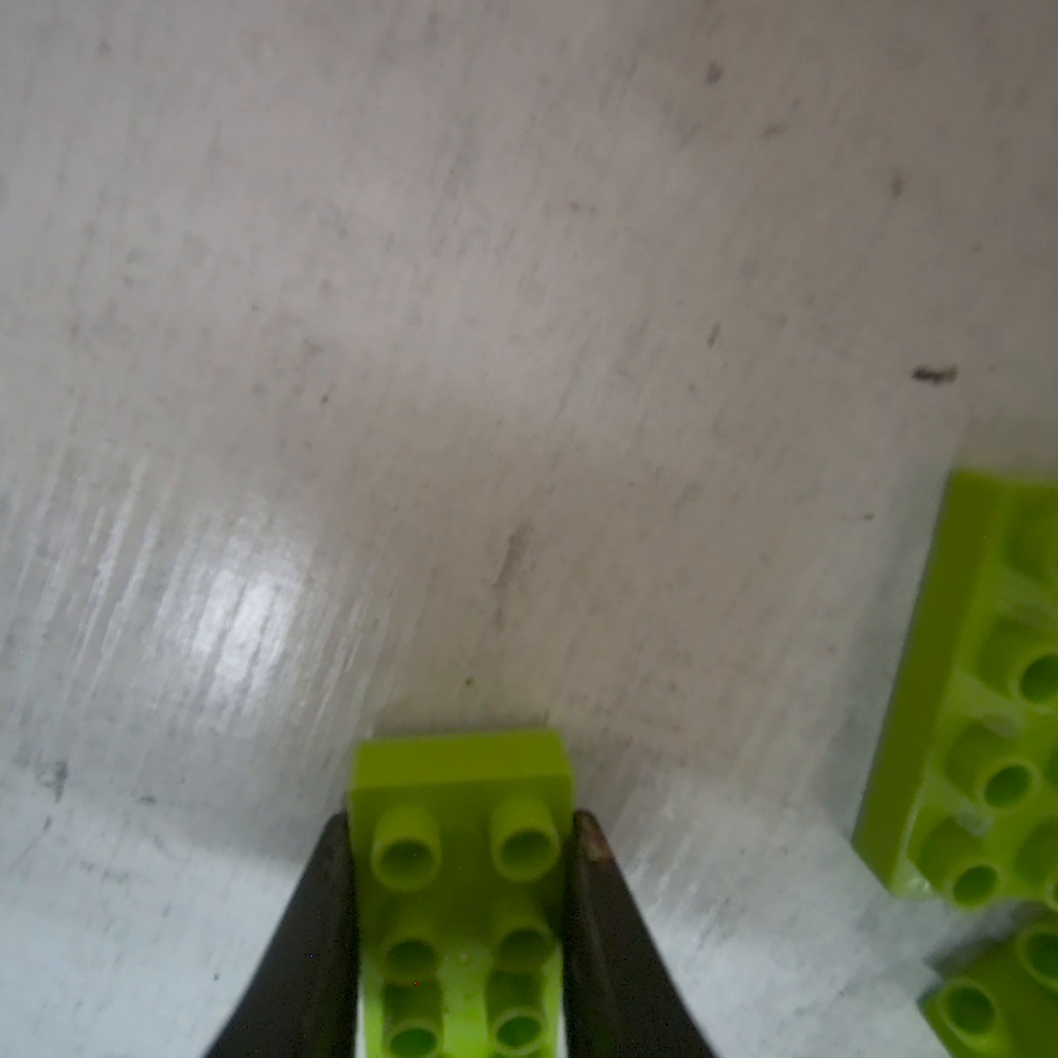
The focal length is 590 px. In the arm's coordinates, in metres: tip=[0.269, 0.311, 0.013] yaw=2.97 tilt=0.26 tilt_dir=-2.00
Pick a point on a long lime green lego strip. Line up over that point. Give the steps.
Long lime green lego strip: at (462, 779)
Where the gripper would land: (465, 855)
Offset right in the picture ≈ -0.001 m
Offset up in the picture ≈ 0.017 m
Picture right, in the arm's axes = (cos(yaw), sin(yaw)) = (cos(2.97), sin(2.97)) = (-0.985, 0.171)
Picture up, in the arm's axes = (-sin(yaw), cos(yaw)) = (-0.171, -0.985)
Move = offset right × picture right + offset up × picture up = -0.001 × (-0.985, 0.171) + 0.017 × (-0.171, -0.985) = (-0.002, -0.017) m
New position = tip + move = (0.269, 0.311) + (-0.002, -0.017) = (0.267, 0.294) m
Distance to move = √((-0.002)² + (-0.017)²) = 0.017 m
Already lined up (within 0.02 m)? 0.017 < 0.02, so yes
